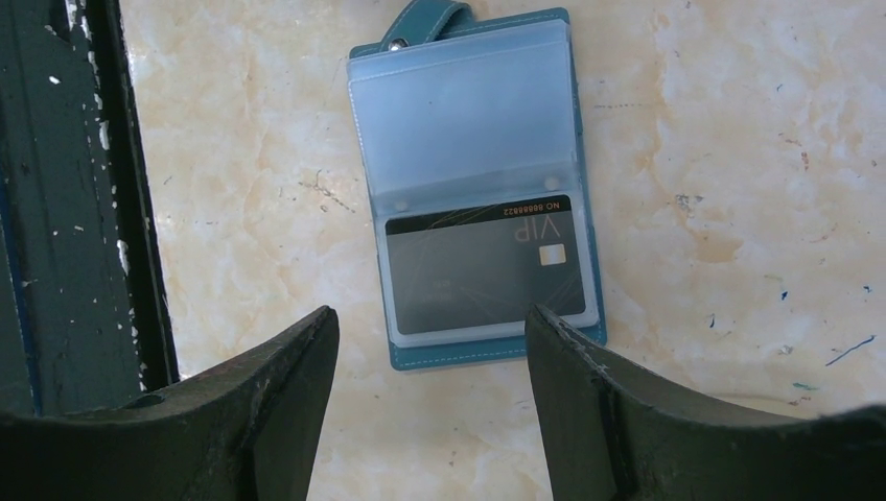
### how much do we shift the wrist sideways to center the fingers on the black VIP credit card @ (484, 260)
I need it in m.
Right by 0.022 m.

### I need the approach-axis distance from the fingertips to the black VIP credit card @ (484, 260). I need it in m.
0.049 m.

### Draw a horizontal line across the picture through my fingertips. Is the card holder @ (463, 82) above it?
Yes.

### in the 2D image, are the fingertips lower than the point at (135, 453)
No.

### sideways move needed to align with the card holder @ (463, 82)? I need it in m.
Right by 0.013 m.

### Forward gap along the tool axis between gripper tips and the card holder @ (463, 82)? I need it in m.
0.102 m.

